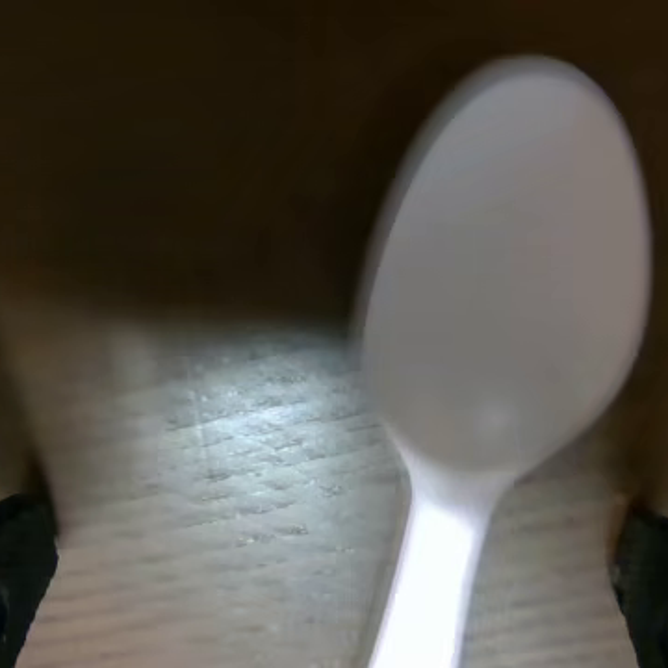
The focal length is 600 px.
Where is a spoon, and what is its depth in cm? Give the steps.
Pixel: (507, 297)
Edges: (362, 358), (627, 369)
Size in pixels = √((627 − 362)² + (369 − 358)²) = 265 px
Real size ≈ 3.7 cm
Depth = focal length × real size / size in pixels = 600 × 3.7 / 265 = 8.4 cm
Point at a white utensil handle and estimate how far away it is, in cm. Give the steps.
Pixel: (420, 633)
Edges: (393, 577), (469, 596)
Size in pixels = √((469 − 393)² + (596 − 577)²) = 78 px
Real size ≈ 1.4 cm
Depth = focal length × real size / size in pixels = 600 × 1.4 / 78 = 10.8 cm
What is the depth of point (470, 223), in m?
0.08
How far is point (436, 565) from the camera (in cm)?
10.0
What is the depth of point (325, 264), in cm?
7.9
